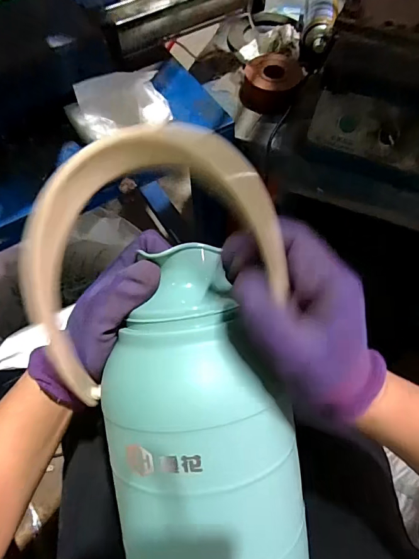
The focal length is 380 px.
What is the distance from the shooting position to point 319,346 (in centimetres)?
22.2

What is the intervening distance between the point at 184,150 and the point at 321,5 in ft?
2.311

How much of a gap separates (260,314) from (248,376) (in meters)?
0.058

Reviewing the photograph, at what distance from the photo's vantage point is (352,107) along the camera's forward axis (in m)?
0.548

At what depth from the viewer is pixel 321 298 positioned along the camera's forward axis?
0.728ft

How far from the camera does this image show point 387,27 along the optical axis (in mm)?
499

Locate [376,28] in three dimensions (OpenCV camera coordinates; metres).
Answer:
(0.221, -0.333, 0.499)

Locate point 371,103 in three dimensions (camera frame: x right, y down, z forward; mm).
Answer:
(230, -249, 535)

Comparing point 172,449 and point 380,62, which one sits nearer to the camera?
point 172,449

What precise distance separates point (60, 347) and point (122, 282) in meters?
0.061

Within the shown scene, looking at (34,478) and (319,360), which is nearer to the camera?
(319,360)

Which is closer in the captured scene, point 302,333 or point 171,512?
point 302,333

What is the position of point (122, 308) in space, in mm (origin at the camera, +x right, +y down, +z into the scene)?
(-61, 21, 268)

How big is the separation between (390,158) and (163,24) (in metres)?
0.399

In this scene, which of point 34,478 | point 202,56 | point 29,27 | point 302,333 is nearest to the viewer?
point 302,333

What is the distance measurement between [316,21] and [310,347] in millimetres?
689

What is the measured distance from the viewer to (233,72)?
72.4cm

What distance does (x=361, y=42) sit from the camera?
0.495 metres

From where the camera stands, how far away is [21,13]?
46.0 centimetres

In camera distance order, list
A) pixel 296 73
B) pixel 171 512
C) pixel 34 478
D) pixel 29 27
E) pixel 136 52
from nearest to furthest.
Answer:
pixel 171 512
pixel 34 478
pixel 29 27
pixel 136 52
pixel 296 73

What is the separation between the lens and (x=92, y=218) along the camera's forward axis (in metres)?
0.741

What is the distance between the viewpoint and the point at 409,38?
19.33 inches

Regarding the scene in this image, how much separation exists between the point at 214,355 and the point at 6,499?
0.191 meters
